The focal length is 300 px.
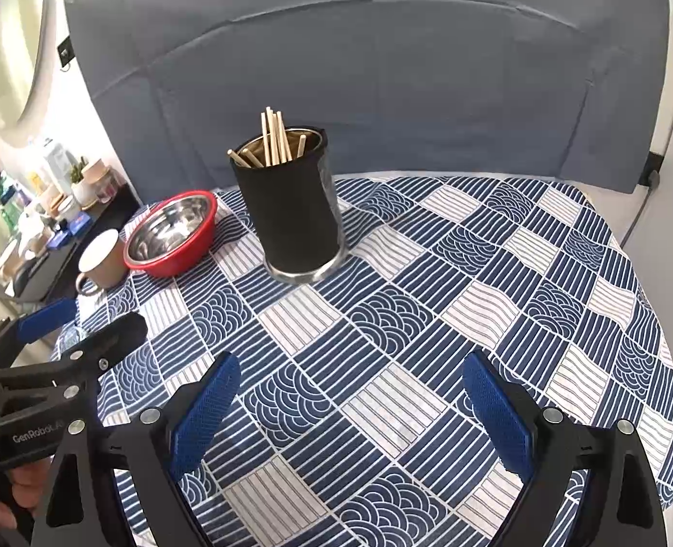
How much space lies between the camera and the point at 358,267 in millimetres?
368

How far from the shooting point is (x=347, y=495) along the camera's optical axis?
0.205 metres

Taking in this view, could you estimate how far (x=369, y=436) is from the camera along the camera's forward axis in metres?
0.240

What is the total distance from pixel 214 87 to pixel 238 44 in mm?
86

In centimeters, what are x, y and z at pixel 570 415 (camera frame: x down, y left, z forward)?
(14.5, -23.6, 20.6)

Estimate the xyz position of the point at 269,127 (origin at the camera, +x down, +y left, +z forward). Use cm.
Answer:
(-16.7, 7.8, 30.7)

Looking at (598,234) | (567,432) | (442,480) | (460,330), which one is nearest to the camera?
(567,432)

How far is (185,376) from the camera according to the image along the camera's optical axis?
301 mm

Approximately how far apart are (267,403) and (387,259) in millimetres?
226

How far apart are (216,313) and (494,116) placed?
0.508 m

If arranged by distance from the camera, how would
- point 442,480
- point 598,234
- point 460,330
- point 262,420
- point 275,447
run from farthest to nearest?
point 598,234, point 460,330, point 262,420, point 275,447, point 442,480

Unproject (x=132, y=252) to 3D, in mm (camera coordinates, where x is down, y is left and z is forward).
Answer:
(-34, 329, 396)

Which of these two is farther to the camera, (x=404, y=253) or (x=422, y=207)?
(x=422, y=207)

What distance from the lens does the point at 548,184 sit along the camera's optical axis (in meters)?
0.427

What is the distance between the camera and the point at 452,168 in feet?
1.553

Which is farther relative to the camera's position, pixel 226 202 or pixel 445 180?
pixel 226 202

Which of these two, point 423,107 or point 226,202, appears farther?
point 226,202

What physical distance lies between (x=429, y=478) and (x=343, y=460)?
7.8cm

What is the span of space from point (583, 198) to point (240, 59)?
2.085 feet

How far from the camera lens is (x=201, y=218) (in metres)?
0.434

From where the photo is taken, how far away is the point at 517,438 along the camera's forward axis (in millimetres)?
63

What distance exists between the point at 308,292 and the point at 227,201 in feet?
0.933

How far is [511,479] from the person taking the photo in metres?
0.183
